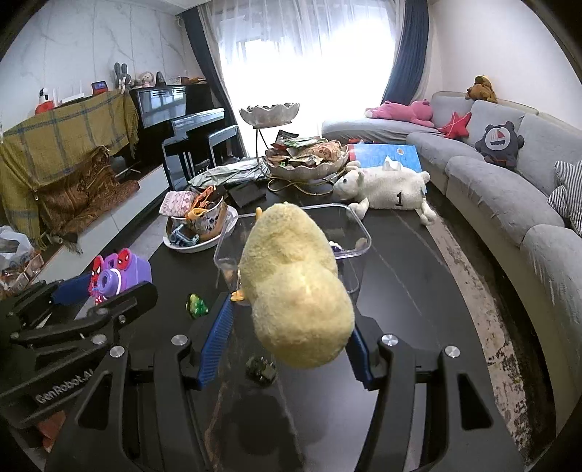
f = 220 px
Query: Depth reading at point (x=205, y=234)?
Result: 51.7 centimetres
Query: Is point (x=356, y=418) located more distant from the camera compared to point (x=453, y=112)? Reply YES or NO.
Result: NO
Query: Point (x=198, y=160) closer than 400 centimetres to the lens? Reply YES or NO.
Result: YES
Query: Quick one: point (x=393, y=237) or point (x=358, y=283), which is farther out from the camera?
Result: Point (x=393, y=237)
Query: Compute the norm of the vector from point (x=150, y=75) to point (x=393, y=237).
Result: 247.0 centimetres
